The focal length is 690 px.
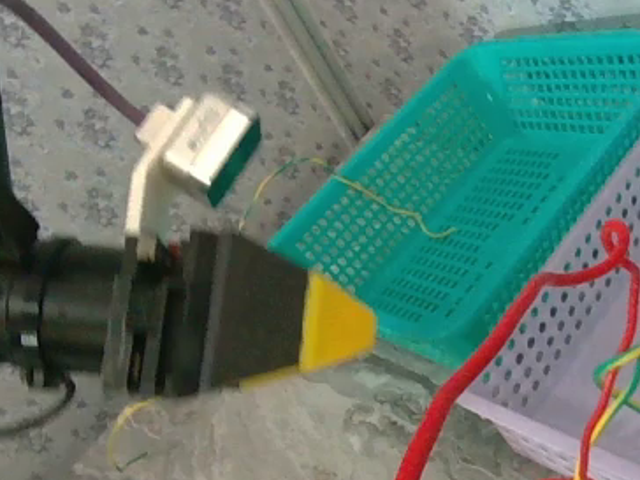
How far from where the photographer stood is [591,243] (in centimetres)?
48.3

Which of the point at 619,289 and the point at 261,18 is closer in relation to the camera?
the point at 619,289

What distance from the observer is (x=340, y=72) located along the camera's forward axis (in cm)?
96.8

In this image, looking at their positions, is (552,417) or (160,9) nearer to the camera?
(552,417)

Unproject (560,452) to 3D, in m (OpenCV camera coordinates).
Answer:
(0.134, 0.119, 0.366)

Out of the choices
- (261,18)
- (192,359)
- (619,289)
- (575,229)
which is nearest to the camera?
(192,359)

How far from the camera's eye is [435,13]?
2.587 feet

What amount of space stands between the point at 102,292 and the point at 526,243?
0.950 ft

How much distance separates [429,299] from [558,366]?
0.168 meters

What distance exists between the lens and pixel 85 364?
0.916ft

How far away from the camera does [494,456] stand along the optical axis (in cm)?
46.8

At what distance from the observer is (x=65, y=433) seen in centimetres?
79.8

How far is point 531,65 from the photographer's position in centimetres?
68.2

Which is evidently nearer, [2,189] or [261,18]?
[2,189]

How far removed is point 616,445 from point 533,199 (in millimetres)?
291

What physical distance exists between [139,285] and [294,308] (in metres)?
0.058

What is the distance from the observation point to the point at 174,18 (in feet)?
2.770

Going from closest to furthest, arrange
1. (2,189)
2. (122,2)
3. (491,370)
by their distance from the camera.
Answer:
(2,189), (491,370), (122,2)

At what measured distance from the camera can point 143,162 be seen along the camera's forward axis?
287 mm

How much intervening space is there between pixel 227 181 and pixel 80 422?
596 millimetres

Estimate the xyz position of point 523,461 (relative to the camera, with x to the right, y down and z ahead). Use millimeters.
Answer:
(140, 153, 453)

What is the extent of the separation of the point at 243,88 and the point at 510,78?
1.162 ft

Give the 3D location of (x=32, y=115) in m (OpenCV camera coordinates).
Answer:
(-0.297, -0.128, 0.755)
